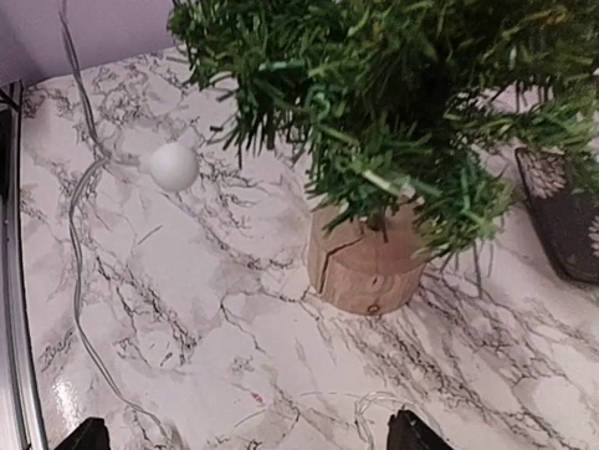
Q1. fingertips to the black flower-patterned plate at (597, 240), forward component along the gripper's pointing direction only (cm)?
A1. 23.0

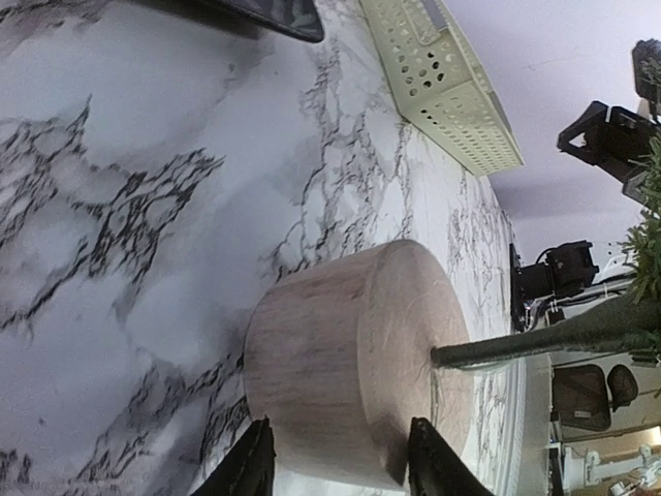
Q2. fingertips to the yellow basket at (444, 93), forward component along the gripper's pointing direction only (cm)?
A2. 25.4

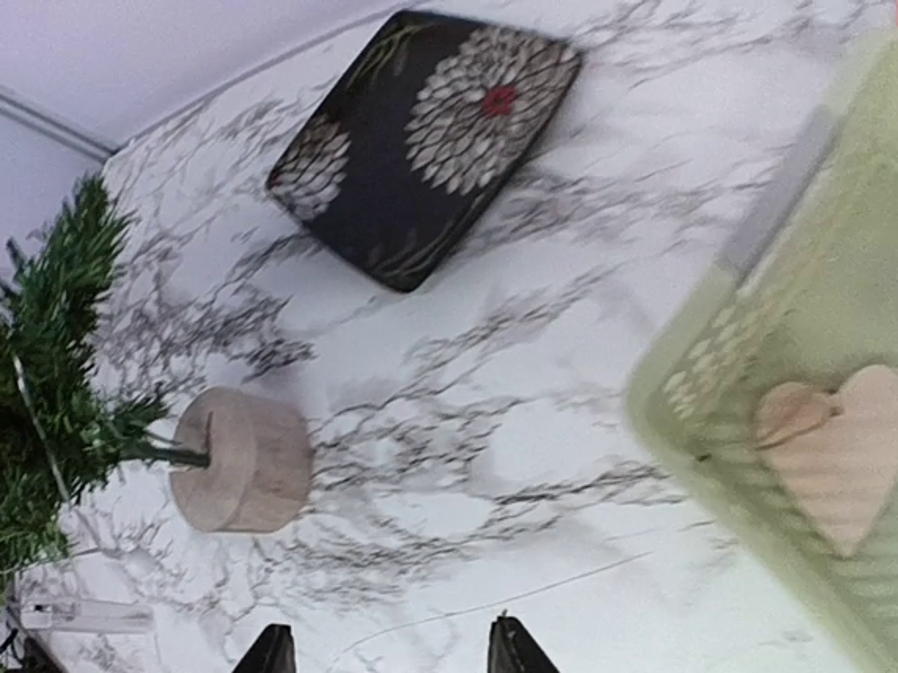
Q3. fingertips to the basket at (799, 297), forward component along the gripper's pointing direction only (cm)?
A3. 13.1

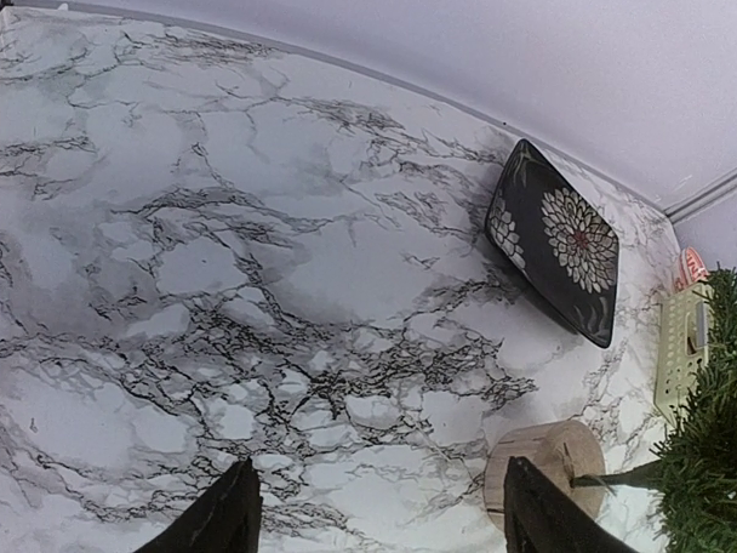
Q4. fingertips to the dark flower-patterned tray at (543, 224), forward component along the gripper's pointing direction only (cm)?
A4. 34.4

